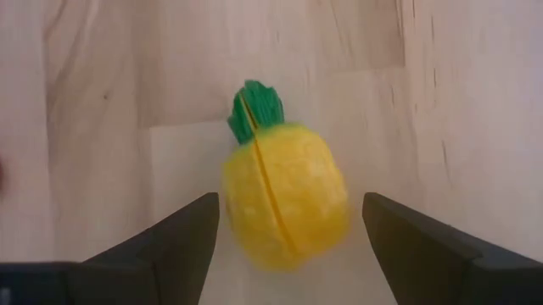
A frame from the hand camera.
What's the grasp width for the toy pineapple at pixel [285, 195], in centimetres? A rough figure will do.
4 centimetres

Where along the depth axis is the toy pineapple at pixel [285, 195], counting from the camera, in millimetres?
95 millimetres

